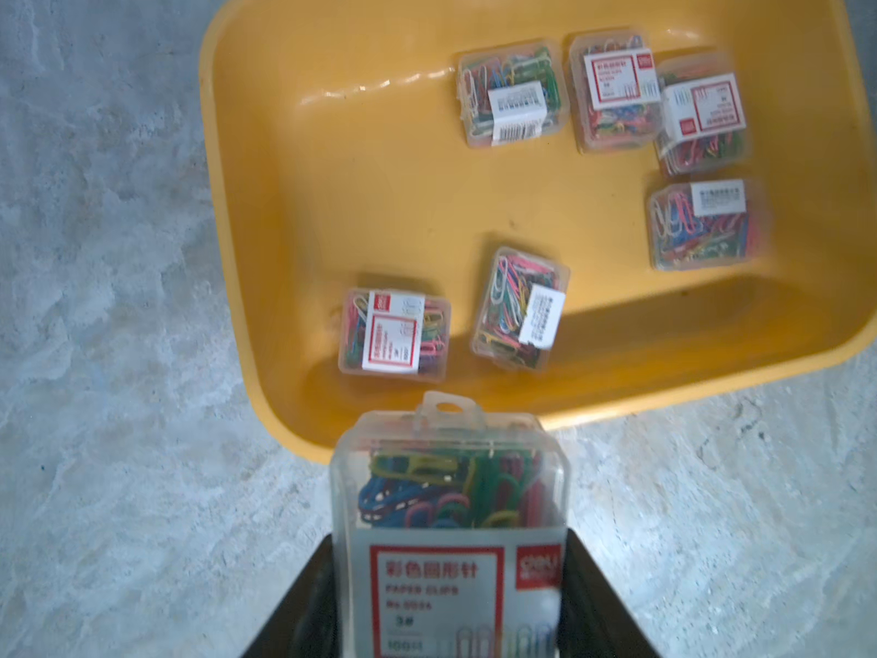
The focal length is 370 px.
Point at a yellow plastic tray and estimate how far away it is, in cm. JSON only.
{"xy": [357, 195], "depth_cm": 26.0}
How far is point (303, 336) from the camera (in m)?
0.247
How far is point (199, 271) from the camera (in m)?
0.258
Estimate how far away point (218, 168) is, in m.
0.186
